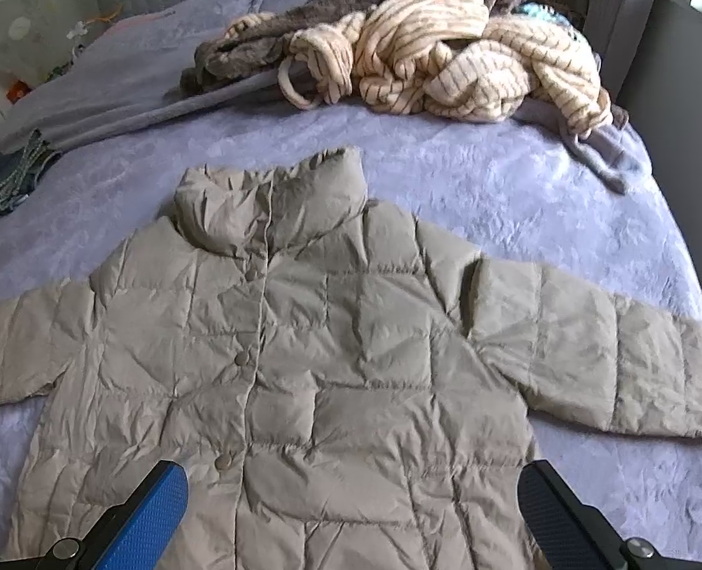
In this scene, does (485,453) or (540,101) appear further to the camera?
(540,101)

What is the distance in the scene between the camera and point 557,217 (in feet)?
1.514

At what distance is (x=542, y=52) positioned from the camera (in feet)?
1.663

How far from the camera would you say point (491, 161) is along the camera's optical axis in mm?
522

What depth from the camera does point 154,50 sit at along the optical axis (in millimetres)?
871

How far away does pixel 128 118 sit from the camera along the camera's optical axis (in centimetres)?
65.6

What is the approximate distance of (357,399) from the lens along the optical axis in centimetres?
32.3

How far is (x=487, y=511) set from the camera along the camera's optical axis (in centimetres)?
26.3

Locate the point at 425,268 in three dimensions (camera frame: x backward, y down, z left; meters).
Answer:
(-0.400, -0.018, -0.076)

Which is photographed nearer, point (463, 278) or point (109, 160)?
point (463, 278)

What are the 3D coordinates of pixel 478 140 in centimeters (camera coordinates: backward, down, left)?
(-56.2, -23.2, -19.5)

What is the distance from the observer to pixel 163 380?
355 mm

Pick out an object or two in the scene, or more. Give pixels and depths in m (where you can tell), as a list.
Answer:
- fan (14,34)
- beige quilted puffer coat (323,402): 0.325 m

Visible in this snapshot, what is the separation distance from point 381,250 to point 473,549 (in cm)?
29.6

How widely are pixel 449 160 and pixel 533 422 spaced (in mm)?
369

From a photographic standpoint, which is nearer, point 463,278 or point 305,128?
point 463,278

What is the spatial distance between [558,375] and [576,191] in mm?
309

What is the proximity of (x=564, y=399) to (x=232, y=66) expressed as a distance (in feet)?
2.191
